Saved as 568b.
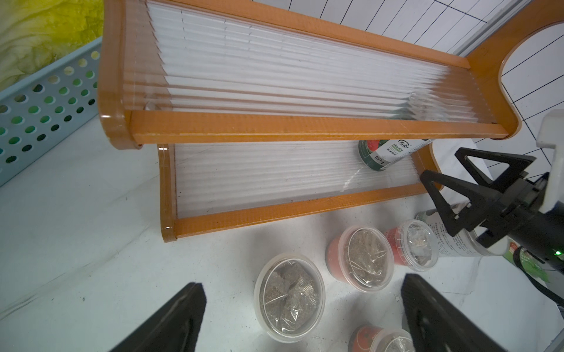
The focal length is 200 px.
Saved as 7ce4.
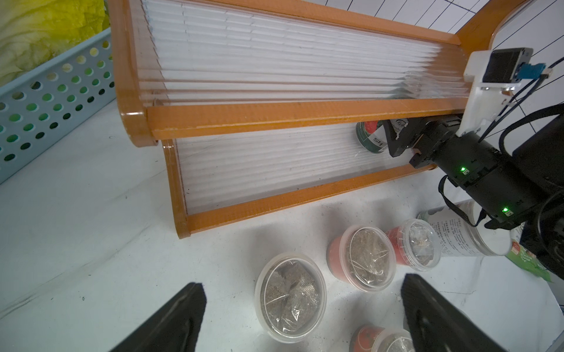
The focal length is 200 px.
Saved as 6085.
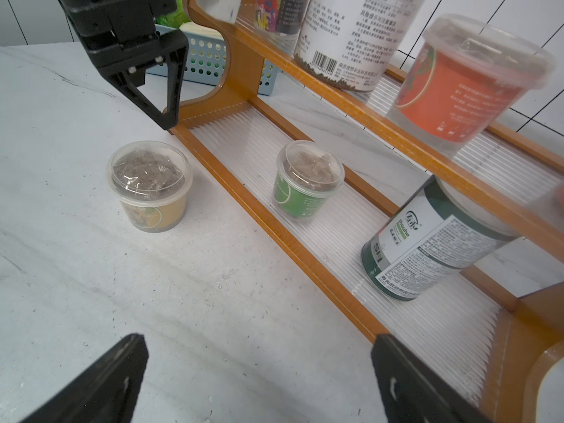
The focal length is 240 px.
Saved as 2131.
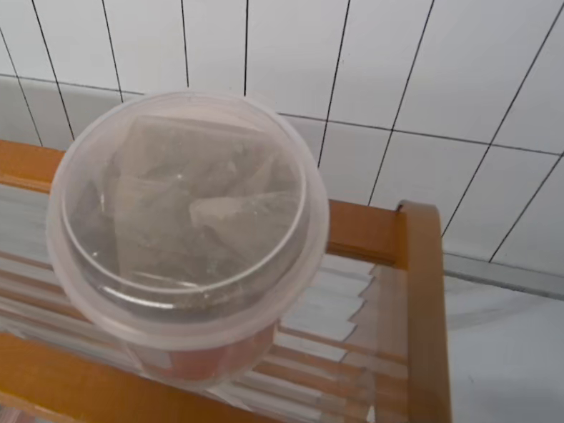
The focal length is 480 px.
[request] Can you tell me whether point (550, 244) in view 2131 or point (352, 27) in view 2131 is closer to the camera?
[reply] Point (352, 27) in view 2131
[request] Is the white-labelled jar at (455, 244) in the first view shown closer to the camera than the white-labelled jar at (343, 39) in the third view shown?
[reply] No
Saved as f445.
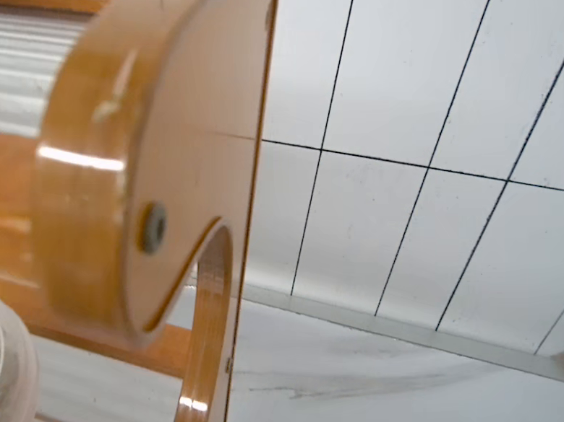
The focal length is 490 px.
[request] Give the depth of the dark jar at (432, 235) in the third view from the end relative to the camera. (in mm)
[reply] About 213 mm
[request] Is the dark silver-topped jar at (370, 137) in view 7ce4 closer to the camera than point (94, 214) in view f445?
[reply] No
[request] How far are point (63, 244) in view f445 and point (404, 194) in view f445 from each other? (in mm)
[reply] About 387 mm
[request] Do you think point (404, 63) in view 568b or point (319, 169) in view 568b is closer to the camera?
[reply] Point (404, 63) in view 568b
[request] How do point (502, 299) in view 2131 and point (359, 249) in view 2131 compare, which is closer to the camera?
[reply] Point (359, 249) in view 2131
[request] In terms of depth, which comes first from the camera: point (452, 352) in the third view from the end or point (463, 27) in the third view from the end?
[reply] Point (463, 27) in the third view from the end
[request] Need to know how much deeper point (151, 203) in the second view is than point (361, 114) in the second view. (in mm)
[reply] About 61 mm
